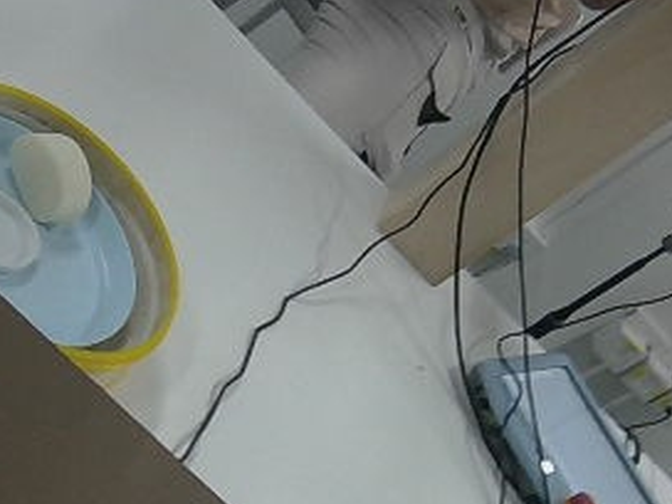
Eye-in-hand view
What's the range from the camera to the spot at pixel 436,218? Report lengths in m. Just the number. 1.210
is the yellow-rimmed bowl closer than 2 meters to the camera Yep
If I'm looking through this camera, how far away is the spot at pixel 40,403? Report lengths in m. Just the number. 0.584
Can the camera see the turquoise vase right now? Nope
